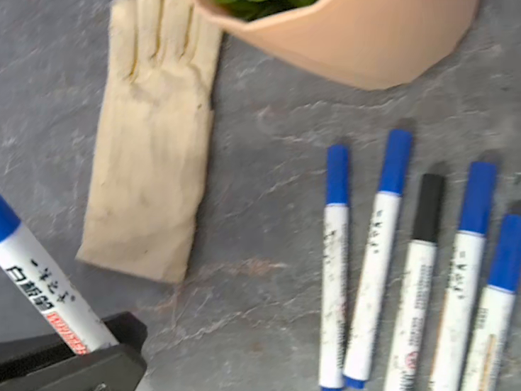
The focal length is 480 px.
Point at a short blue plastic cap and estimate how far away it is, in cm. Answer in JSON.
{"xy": [336, 189], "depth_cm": 28.6}
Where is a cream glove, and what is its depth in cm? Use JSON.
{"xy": [152, 150], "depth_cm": 38.3}
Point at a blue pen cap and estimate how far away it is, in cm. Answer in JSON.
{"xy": [398, 144], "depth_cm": 26.8}
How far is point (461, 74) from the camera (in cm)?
26.3
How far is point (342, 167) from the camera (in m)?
0.287
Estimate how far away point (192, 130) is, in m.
0.356
